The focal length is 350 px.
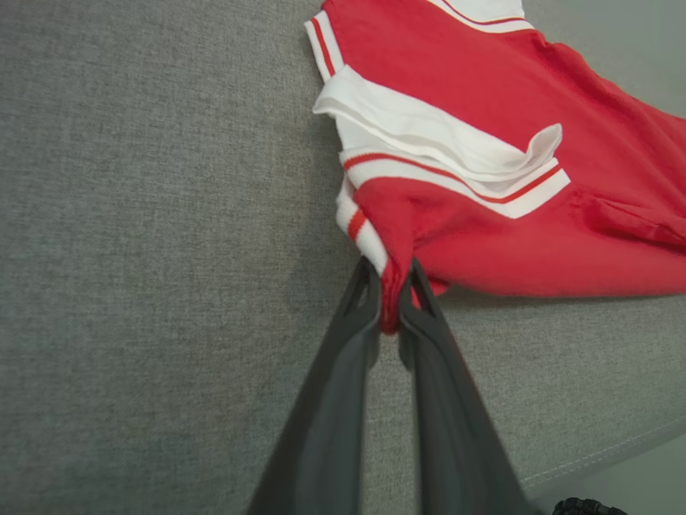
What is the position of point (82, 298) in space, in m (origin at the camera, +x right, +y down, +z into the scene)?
(-0.080, 0.013, 0.113)

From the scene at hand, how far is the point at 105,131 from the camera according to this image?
0.418 ft

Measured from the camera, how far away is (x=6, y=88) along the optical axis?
4.74 inches

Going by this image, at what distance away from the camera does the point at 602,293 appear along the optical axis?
0.190 meters

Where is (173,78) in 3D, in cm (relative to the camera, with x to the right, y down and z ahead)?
(-6.8, -7.2, 14.2)

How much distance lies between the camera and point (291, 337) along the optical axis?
132 millimetres

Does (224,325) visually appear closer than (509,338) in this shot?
Yes

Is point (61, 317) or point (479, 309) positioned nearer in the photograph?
point (61, 317)

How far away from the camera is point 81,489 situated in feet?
0.339

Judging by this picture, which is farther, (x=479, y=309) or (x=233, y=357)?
(x=479, y=309)

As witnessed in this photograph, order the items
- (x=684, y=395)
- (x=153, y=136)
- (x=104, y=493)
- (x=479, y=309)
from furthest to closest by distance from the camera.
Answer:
(x=684, y=395) > (x=479, y=309) > (x=153, y=136) > (x=104, y=493)

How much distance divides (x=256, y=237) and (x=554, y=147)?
0.179 m

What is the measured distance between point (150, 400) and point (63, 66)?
12.3 cm

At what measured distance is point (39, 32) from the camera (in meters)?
0.130

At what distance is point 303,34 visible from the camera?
0.574ft

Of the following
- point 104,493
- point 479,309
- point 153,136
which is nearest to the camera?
point 104,493

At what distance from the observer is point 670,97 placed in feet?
1.219

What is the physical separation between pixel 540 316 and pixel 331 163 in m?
0.133

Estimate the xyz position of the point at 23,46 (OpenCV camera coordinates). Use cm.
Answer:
(-11.5, -7.6, 12.6)

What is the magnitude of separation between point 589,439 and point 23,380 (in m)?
0.249

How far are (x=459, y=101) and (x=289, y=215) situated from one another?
124 mm

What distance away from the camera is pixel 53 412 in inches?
4.14

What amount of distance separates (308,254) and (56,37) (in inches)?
4.88
